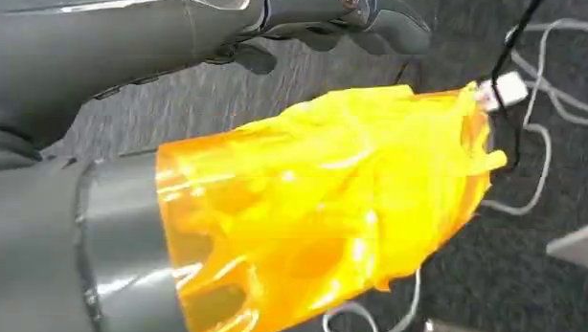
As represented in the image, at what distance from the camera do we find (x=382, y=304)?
60.1 centimetres

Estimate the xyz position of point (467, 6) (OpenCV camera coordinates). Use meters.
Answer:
(0.328, -0.302, 0.750)

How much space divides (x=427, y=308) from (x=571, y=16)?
610 mm

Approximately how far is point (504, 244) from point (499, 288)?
0.07 meters

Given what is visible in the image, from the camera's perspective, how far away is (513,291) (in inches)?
24.13

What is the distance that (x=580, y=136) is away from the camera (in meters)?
0.68

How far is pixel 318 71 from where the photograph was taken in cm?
70.7

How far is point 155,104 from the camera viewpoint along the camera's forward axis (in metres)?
0.68

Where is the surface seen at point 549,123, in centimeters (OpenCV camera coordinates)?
(43.7, -7.2, 67.9)

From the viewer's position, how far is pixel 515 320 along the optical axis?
60.3 centimetres

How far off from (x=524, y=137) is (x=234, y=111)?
48.7cm

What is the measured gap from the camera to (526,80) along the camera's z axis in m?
0.70

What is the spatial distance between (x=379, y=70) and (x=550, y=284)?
43.4 cm

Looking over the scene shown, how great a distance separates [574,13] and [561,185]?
350 millimetres

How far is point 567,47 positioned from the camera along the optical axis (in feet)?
2.37

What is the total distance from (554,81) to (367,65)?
13.22 inches

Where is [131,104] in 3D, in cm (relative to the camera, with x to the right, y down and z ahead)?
(-25.9, -9.9, 67.9)

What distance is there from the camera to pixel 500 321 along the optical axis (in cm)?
60.4
